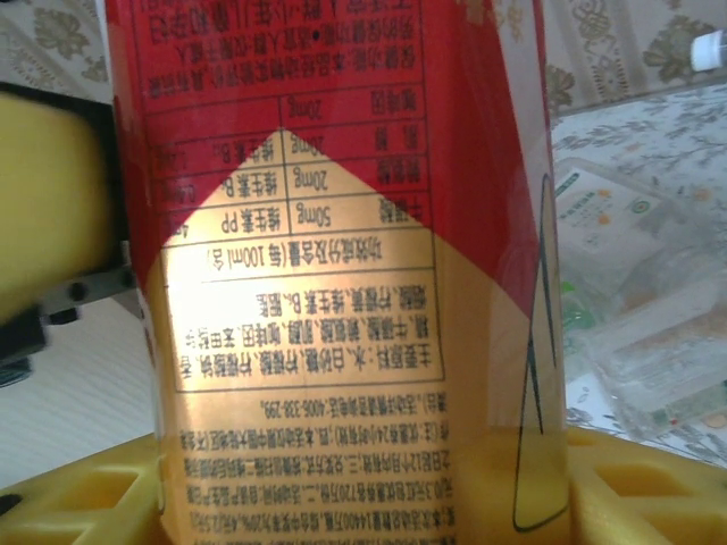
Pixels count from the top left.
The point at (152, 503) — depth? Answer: 6.3 centimetres
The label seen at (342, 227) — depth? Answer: 5.1 centimetres
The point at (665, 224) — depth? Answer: 29.4 centimetres
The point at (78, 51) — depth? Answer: 65.4 centimetres
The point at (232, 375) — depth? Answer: 5.3 centimetres
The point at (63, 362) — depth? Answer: 45.8 centimetres
